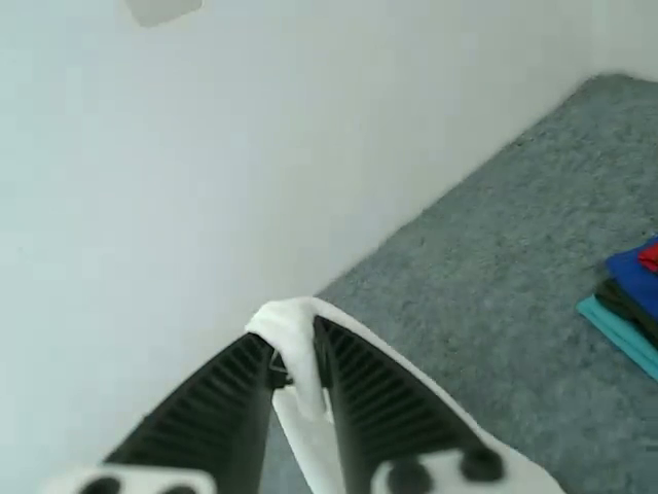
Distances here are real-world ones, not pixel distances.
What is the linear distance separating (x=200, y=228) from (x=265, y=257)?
0.082m

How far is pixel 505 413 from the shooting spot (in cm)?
38.9

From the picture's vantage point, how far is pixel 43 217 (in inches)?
15.16

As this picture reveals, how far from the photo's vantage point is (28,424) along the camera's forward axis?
17.55 inches

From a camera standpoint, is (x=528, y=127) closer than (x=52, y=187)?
No

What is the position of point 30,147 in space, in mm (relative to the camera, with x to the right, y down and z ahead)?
(-230, -77, 360)

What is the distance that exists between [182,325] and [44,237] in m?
0.159

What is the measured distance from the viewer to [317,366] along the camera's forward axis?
124 mm

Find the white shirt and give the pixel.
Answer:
(293, 339)

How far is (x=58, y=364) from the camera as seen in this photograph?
43.8cm

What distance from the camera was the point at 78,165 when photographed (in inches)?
15.07

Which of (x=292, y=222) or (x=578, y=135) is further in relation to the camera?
(x=578, y=135)

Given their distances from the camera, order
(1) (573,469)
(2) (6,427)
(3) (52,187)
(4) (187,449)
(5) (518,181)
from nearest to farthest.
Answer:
1. (4) (187,449)
2. (1) (573,469)
3. (3) (52,187)
4. (2) (6,427)
5. (5) (518,181)

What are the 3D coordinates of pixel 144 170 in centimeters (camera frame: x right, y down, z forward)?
(-16.1, -6.8, 41.1)

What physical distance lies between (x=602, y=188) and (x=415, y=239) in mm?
214

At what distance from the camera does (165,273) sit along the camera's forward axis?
458 mm

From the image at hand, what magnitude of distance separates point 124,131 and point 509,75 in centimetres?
47.1

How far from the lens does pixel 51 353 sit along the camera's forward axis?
0.430 meters
